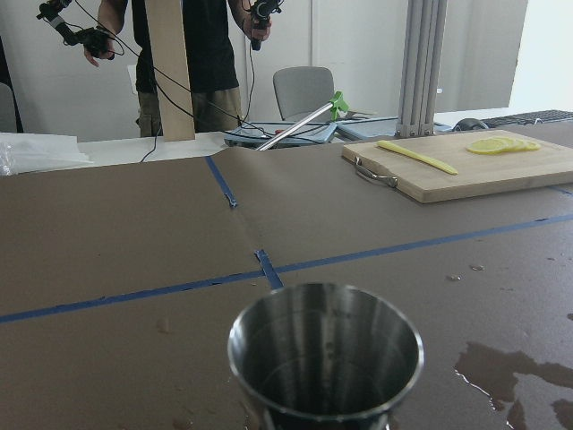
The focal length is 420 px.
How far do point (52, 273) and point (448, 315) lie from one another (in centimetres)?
33.1

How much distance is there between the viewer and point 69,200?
53.1 centimetres

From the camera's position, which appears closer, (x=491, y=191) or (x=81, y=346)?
(x=81, y=346)

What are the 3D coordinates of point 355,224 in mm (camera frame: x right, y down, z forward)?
(74, 8, 447)

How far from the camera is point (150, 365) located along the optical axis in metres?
0.26

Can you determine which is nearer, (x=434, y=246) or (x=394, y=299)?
(x=394, y=299)

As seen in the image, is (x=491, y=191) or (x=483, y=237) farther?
(x=491, y=191)

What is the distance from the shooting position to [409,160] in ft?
1.97

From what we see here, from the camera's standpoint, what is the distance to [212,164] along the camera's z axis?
0.67 m

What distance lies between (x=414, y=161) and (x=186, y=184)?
323 mm

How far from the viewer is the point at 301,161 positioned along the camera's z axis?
67.1 cm

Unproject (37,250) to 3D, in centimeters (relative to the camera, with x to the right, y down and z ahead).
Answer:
(-24.4, 3.2, 40.6)

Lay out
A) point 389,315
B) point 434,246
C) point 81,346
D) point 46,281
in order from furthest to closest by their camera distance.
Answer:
point 434,246 → point 46,281 → point 81,346 → point 389,315

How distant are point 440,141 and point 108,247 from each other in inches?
21.62

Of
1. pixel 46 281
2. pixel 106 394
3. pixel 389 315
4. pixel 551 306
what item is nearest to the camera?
pixel 389 315

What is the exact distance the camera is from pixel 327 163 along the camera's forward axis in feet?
2.16

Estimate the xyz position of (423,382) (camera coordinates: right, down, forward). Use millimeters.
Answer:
(80, 96, 242)

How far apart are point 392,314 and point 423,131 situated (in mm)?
647

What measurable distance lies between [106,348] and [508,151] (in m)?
0.61

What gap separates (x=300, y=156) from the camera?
2.287 feet

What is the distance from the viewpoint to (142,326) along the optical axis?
296mm

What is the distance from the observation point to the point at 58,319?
12.04 inches

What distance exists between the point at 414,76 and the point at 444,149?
165 mm
